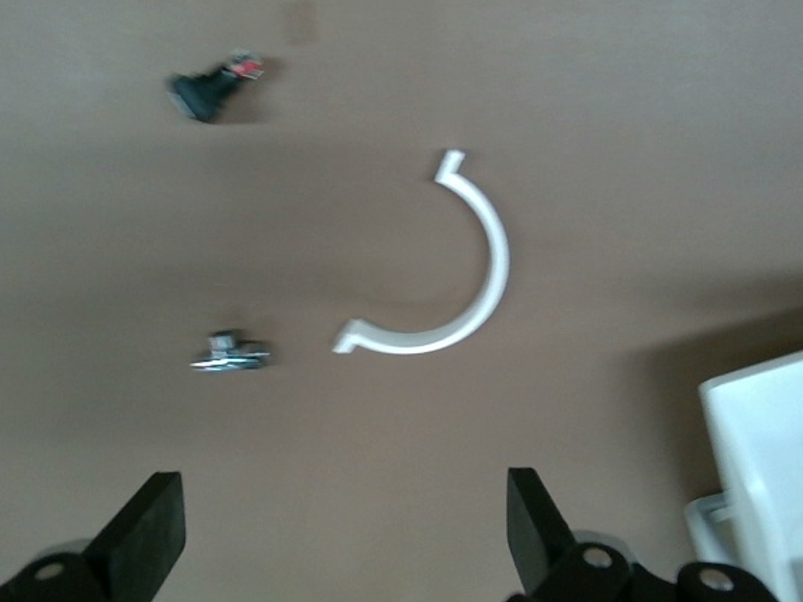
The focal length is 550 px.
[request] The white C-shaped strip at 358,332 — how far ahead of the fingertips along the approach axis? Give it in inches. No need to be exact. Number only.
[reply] 12
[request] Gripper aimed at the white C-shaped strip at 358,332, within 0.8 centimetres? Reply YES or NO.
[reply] NO
